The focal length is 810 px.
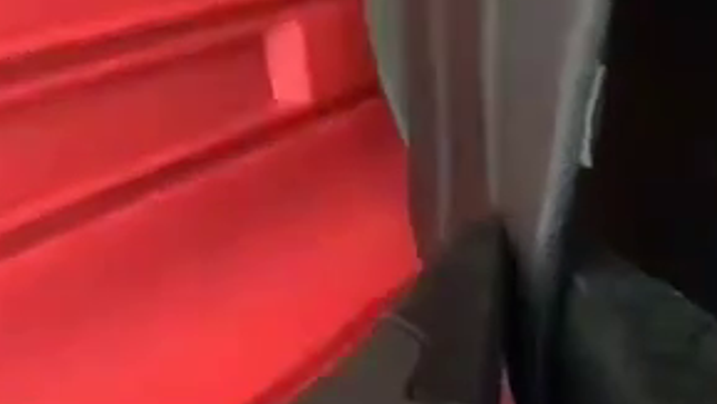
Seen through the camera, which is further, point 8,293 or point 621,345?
point 8,293

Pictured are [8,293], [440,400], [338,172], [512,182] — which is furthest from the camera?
[338,172]

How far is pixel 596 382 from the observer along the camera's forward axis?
0.252 ft

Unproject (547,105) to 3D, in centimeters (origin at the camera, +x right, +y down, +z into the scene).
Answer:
(2.3, -1.2, 9.4)

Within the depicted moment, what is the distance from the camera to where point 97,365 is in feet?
0.542

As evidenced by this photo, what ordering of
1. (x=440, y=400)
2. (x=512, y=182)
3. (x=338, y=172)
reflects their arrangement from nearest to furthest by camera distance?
(x=440, y=400)
(x=512, y=182)
(x=338, y=172)

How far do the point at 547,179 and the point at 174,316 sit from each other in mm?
106

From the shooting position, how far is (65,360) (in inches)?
6.33

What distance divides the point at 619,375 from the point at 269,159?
5.28 inches

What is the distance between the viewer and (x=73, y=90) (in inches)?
6.27

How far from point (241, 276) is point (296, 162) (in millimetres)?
31

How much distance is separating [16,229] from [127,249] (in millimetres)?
23

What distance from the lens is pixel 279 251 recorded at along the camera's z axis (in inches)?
7.71

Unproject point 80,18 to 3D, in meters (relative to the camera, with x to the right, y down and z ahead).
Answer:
(-0.054, -0.036, 0.159)

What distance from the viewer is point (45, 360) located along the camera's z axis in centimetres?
15.8

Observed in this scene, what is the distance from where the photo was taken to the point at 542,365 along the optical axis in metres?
0.093

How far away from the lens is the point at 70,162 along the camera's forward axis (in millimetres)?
160

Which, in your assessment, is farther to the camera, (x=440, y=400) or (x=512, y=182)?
(x=512, y=182)

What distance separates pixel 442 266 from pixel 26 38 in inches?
4.01

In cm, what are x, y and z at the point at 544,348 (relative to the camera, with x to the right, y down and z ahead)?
(2.1, 1.7, 9.2)

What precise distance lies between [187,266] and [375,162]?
6.0 centimetres

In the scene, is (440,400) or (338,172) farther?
(338,172)

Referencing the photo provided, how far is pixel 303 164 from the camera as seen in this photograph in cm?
20.1
